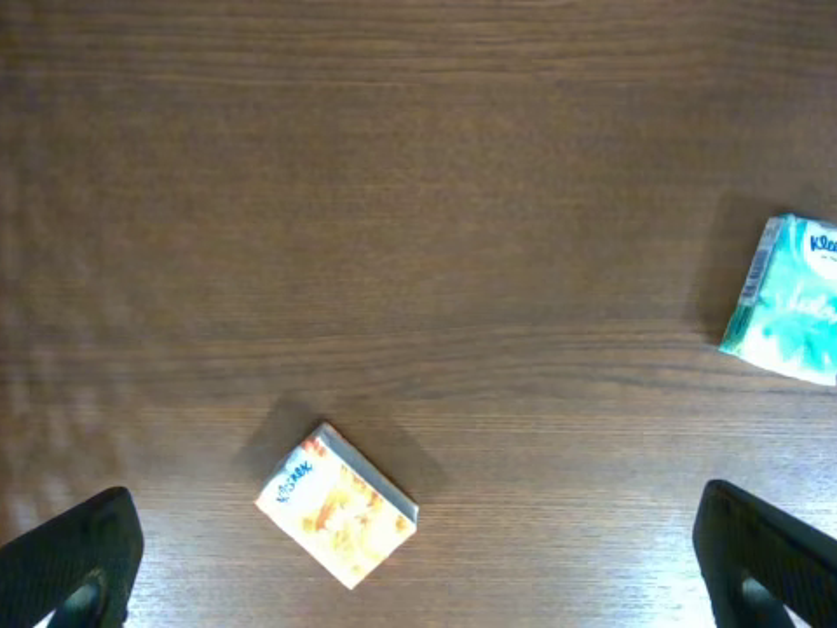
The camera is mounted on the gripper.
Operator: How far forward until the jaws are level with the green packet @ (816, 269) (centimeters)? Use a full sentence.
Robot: Along the tool axis, the green packet @ (816, 269) sits beyond the tool tip by 18.8 centimeters.
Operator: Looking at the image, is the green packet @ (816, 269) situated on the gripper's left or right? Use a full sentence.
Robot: To reach the green packet @ (816, 269), the hand has to go right.
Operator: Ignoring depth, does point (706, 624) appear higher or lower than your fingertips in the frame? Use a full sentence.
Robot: In the frame, point (706, 624) appears lower than the fingertips.
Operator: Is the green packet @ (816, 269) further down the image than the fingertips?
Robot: No.
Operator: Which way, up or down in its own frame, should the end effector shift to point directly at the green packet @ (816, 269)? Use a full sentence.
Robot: For pointing at the green packet @ (816, 269), the required vertical shift in gripper coordinates is down.
